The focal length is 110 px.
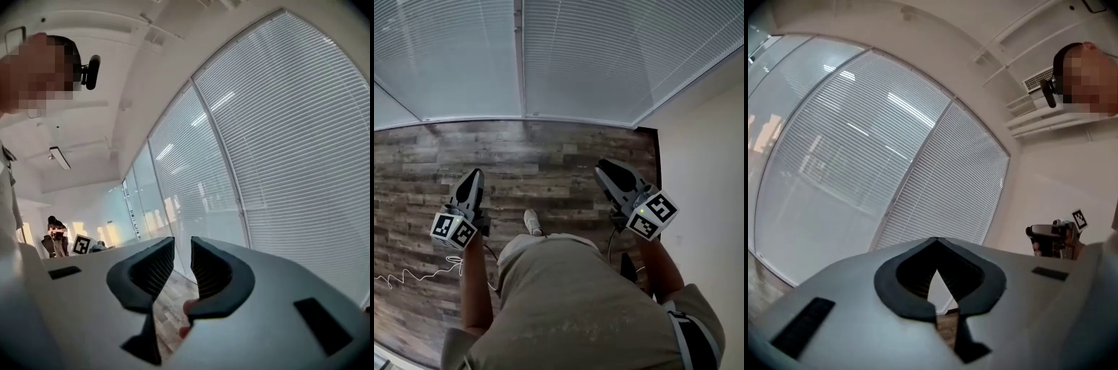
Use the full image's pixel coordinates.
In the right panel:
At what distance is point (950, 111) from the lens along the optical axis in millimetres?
984

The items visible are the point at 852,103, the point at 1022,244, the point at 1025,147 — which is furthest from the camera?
the point at 1025,147

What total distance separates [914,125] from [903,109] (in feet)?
0.562

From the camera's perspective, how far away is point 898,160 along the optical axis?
79.0 centimetres

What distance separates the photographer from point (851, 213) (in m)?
0.648

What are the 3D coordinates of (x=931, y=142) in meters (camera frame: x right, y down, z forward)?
(-0.016, -0.364, 0.902)

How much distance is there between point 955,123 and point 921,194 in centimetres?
77.2

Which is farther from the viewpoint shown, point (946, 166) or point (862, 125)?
point (946, 166)

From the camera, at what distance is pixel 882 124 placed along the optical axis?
2.412ft

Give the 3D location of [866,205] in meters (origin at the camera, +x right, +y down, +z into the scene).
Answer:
(-0.467, 0.139, 0.693)

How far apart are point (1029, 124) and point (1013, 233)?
1540 millimetres

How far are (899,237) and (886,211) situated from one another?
0.767 feet

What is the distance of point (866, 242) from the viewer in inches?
26.84

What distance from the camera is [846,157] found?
0.638 meters

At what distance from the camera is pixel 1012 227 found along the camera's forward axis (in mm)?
1192

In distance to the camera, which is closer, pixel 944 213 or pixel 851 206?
pixel 851 206

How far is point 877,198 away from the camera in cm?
72.8
